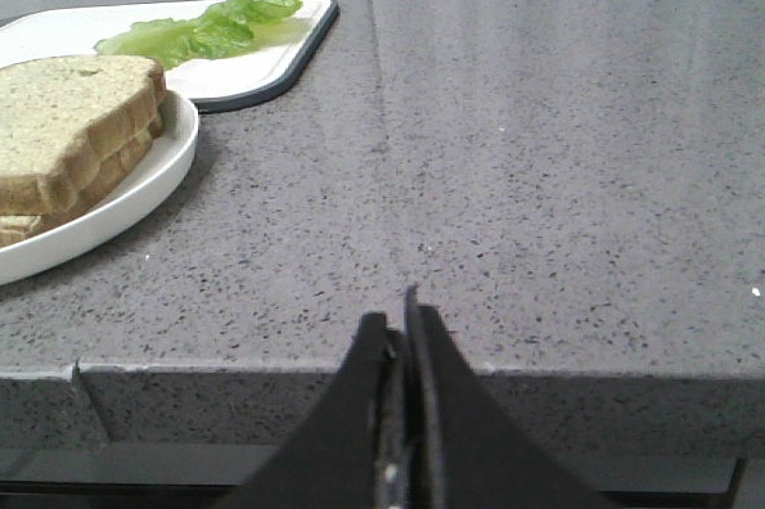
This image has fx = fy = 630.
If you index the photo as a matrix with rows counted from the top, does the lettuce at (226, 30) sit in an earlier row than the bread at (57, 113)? yes
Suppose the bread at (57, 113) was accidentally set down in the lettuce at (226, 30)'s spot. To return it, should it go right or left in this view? left
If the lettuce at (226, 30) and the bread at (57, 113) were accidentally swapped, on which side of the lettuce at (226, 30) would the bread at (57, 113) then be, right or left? right
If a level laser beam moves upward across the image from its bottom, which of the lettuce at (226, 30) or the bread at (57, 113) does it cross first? the bread
